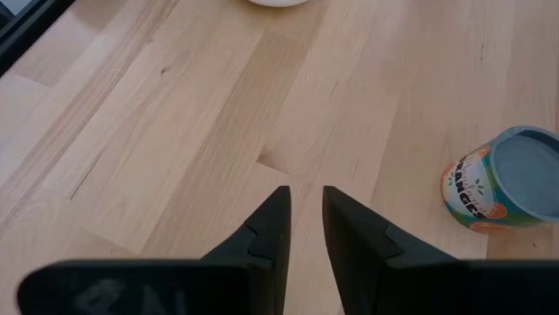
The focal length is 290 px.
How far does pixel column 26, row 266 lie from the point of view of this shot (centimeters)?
~19.7 cm.
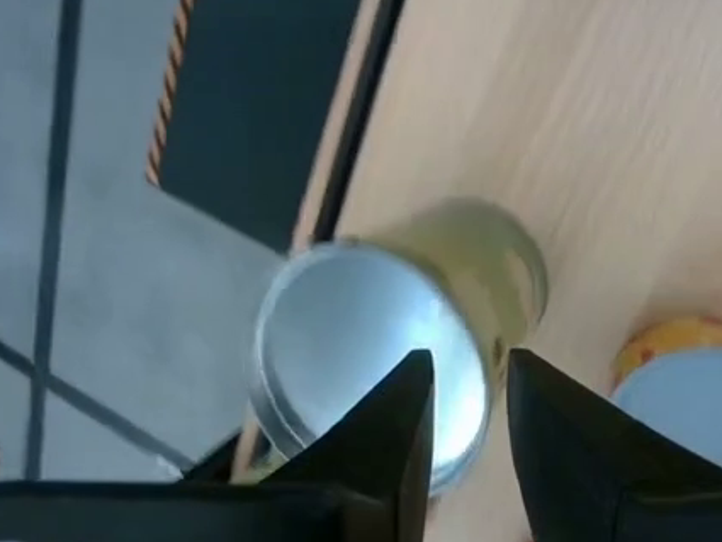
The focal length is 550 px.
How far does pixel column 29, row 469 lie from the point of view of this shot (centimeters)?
~185.8 cm.
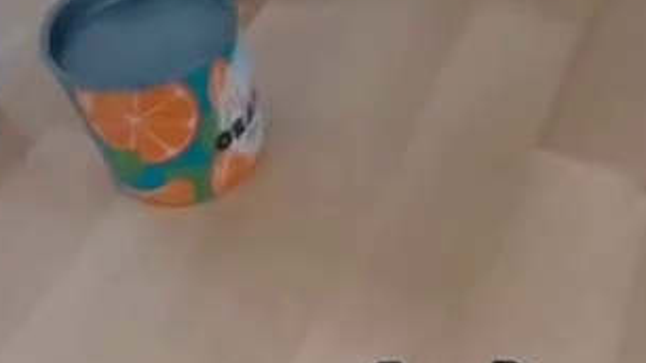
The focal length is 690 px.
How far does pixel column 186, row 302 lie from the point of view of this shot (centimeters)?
~23.2 cm.
